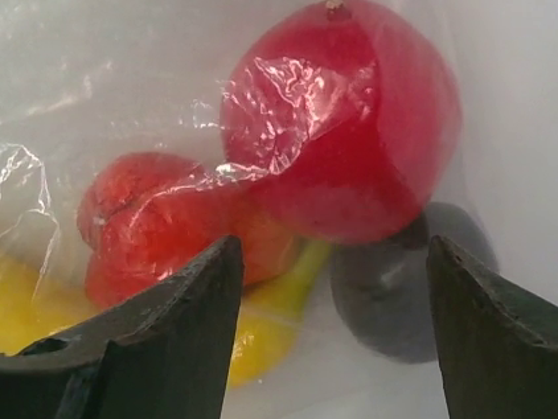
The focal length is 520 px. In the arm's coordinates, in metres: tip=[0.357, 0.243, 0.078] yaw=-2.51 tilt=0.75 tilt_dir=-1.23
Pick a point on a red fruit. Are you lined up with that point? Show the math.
Red fruit: pixel (340, 107)
Where the gripper would land if it went straight down: (325, 236)
Error right in the image ≈ 0.001 m
Error up in the image ≈ 0.039 m
Image right, in the arm's axes = (cos(yaw), sin(yaw)) = (cos(-2.51), sin(-2.51)) = (-0.807, -0.590)
Image up, in the arm's axes = (-sin(yaw), cos(yaw)) = (0.590, -0.807)
Move = error right × image right + error up × image up = 0.001 × (-0.807, -0.590) + 0.039 × (0.590, -0.807) = (0.022, -0.032) m
New position = tip + move = (0.357, 0.243) + (0.022, -0.032) = (0.379, 0.211) m
Distance to move = √(0.022² + (-0.032)²) = 0.039 m
Lined up (within 0.02 m)? 0.039 ≥ 0.02, so no
